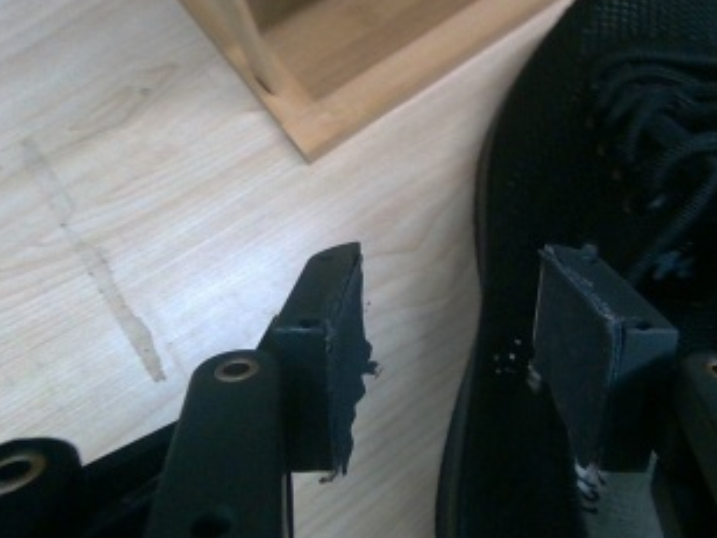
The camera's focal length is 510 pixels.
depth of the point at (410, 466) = 0.19 metres.
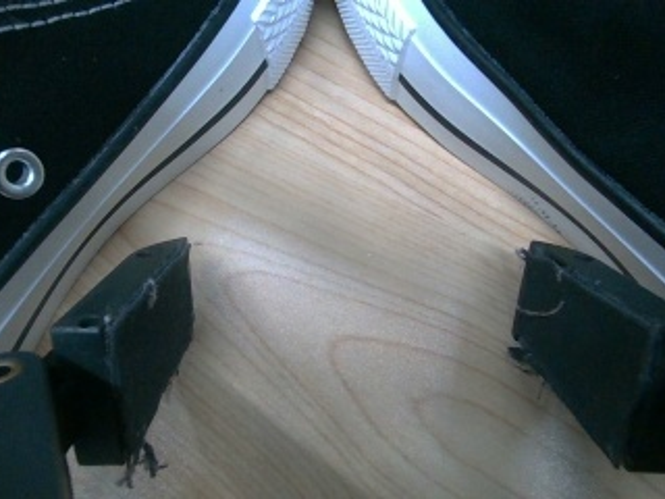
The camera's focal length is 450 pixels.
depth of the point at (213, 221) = 0.12 metres.
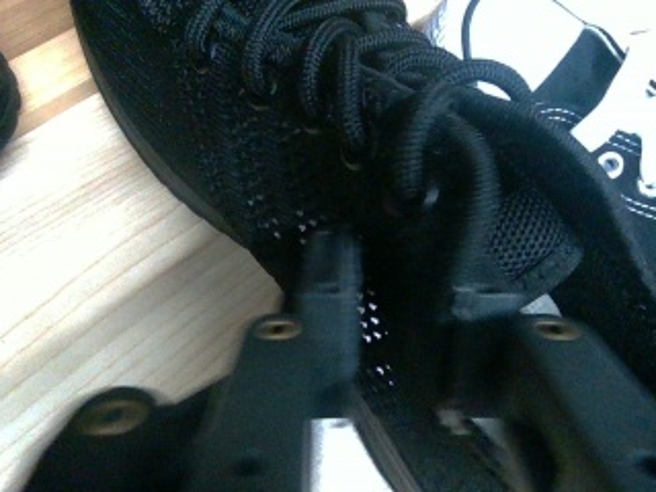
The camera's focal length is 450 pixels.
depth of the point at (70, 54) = 0.18 metres.
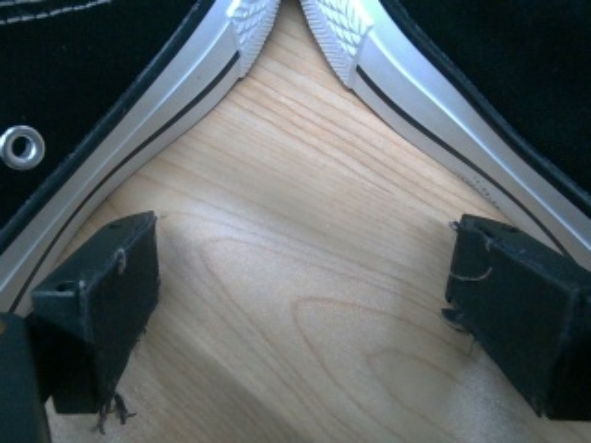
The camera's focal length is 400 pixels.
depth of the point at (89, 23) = 0.08 metres.
